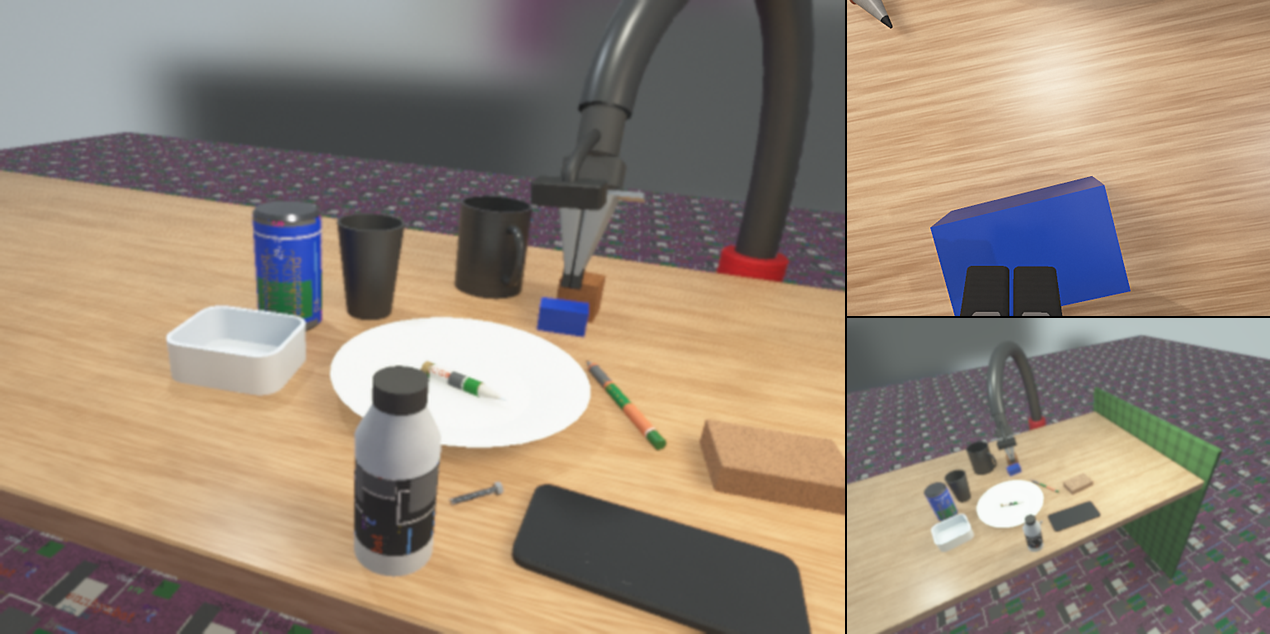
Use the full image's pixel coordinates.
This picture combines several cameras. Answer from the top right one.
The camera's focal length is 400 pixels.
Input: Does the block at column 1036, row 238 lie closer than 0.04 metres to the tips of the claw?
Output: yes
